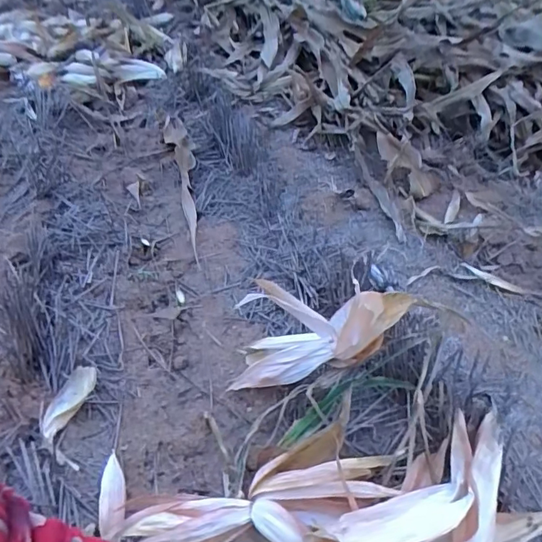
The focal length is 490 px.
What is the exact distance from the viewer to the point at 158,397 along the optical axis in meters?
0.944

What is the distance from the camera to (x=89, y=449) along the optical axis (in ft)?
2.825

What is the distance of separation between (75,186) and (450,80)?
128.3cm

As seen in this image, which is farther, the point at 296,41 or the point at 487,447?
the point at 296,41

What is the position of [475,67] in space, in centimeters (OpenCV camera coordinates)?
(69.8, -69.6, 166.8)

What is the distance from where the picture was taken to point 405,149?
1370 mm

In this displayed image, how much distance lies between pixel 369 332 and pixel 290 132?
1.056 m

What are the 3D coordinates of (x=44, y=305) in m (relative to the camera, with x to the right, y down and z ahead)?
(-0.486, 0.073, 1.049)

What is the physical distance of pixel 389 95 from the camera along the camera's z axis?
5.579 ft

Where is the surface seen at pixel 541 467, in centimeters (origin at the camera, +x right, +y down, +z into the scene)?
(41.1, 29.8, 74.3)

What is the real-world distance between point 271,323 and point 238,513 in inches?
16.95

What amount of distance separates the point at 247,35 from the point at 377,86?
86.8 centimetres

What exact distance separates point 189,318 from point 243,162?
641 mm

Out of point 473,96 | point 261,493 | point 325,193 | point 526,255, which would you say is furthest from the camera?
point 473,96

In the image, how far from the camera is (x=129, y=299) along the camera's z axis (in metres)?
1.159

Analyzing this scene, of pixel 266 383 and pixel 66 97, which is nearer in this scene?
pixel 266 383

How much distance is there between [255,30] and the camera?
7.252 ft

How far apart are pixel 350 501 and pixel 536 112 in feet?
4.232

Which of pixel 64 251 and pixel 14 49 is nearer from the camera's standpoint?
pixel 64 251

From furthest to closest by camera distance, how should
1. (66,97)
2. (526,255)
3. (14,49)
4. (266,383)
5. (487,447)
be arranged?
(14,49) > (66,97) > (526,255) > (266,383) > (487,447)

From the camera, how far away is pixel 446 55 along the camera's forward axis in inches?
61.82

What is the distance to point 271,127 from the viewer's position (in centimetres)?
164.6

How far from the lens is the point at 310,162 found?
4.837 feet
